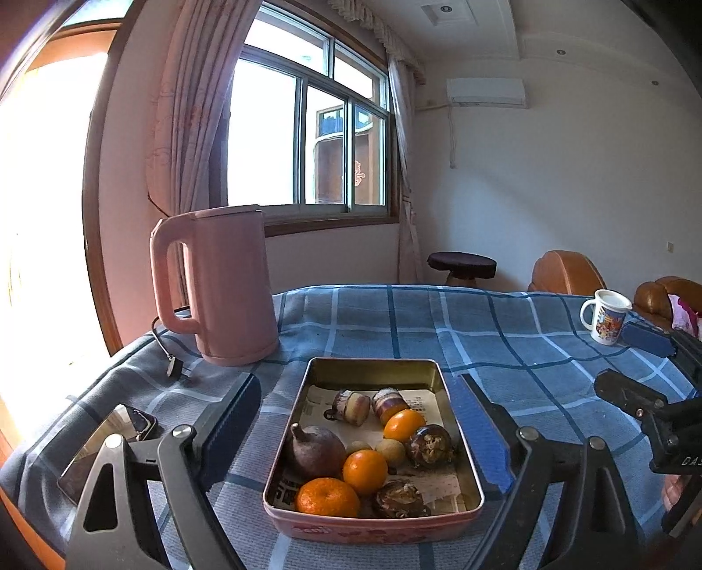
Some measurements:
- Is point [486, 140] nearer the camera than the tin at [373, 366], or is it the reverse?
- The tin at [373, 366] is closest.
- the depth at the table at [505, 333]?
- Somewhere near 447 millimetres.
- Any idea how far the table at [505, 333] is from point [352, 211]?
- About 1739 millimetres.
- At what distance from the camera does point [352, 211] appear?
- I'd say 1988 millimetres.
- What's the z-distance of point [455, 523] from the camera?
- The depth is 122 millimetres.
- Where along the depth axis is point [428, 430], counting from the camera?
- It's about 209 millimetres away.
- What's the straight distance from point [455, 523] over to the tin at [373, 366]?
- ~207 millimetres
